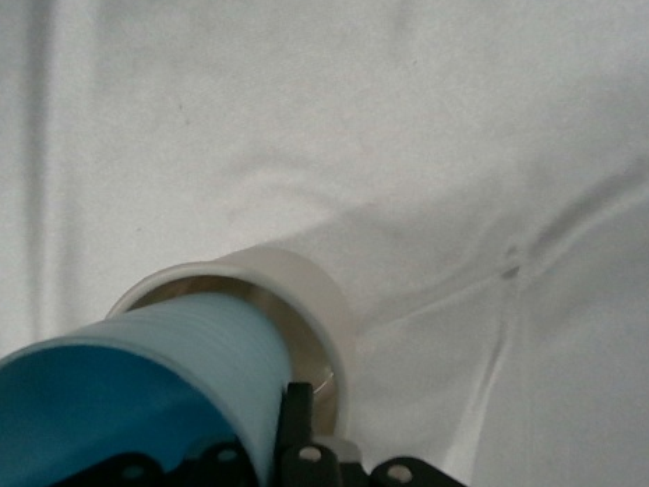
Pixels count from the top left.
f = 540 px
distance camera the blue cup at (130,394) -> The blue cup at (130,394) sits about 7.7in away.
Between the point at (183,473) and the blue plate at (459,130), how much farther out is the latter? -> This image doesn't seem to have a blue plate in it.
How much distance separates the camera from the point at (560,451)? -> The camera is 10.2in from the point at (560,451).
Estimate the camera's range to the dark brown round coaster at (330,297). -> This photo doesn't show any dark brown round coaster.
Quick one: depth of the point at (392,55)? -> The point at (392,55) sits about 9.8in away.
